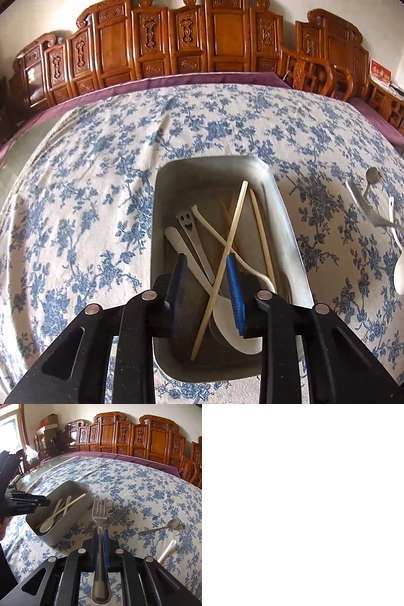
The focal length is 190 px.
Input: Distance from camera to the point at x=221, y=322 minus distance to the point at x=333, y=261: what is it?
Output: -1.6 in
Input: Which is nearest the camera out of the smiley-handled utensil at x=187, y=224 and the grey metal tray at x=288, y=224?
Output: the grey metal tray
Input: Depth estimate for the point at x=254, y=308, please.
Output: 2.8 in
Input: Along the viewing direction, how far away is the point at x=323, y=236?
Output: 8.0 in
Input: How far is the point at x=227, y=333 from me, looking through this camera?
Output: 5.2 in
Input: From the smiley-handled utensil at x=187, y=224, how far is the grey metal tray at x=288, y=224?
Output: 4.2 in
